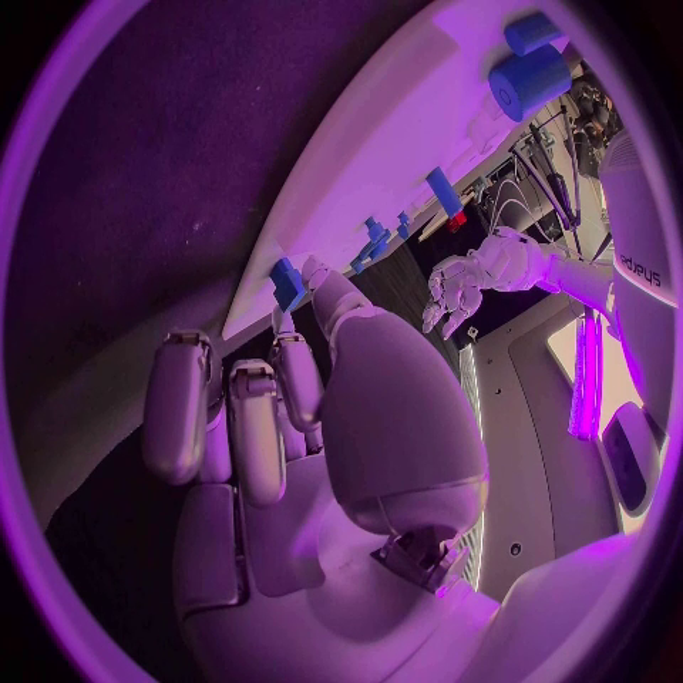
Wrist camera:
Find a small blue plastic block and give the pixel. column 288, row 282
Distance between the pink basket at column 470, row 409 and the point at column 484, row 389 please not in this picture
